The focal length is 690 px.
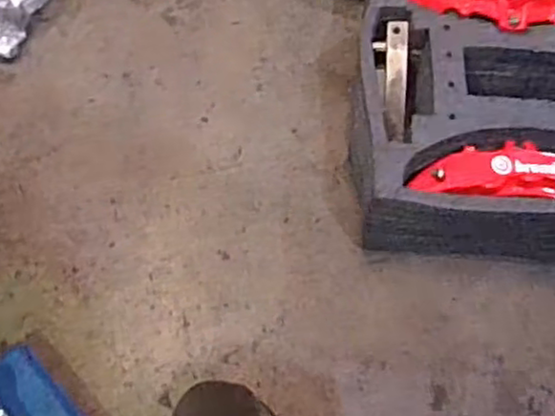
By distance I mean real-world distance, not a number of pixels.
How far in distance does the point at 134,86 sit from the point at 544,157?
619 millimetres

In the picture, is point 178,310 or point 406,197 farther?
point 178,310

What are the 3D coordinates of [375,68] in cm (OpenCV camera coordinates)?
(14.0, -19.7, 96.6)

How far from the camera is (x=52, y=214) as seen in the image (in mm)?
1003

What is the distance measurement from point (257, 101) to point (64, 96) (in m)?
0.297

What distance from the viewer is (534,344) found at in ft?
3.168

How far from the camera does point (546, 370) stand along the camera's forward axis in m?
0.959

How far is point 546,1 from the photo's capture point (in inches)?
38.39

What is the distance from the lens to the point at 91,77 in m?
1.088

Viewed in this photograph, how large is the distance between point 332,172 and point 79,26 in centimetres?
47.0

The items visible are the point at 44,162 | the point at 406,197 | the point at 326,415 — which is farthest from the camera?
the point at 44,162

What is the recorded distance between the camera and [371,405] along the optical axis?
3.053ft

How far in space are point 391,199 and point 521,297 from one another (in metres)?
0.290

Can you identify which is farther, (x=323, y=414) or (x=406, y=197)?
(x=323, y=414)

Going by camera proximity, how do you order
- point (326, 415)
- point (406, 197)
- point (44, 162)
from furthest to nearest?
point (44, 162) > point (326, 415) > point (406, 197)

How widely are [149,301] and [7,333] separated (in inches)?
7.53

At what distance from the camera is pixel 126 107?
42.31 inches

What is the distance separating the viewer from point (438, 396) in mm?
936

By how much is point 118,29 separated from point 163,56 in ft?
0.291

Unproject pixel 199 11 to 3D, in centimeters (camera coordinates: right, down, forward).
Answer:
(-12.7, -32.1, 113.4)

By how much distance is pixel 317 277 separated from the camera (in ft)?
3.210

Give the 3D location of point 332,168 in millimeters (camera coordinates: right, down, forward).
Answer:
(86, -60, 1047)
